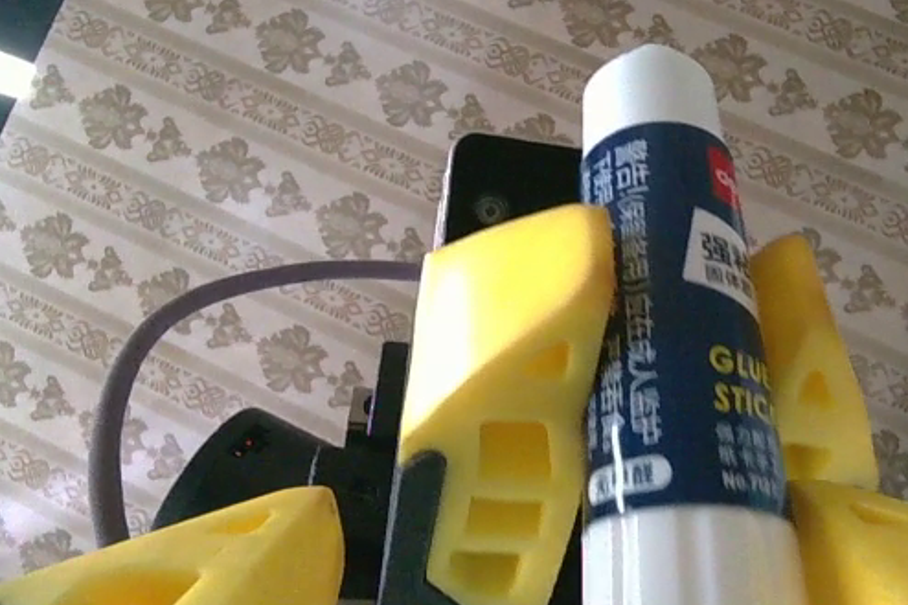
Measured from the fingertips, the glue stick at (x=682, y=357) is 2.8 centimeters away.
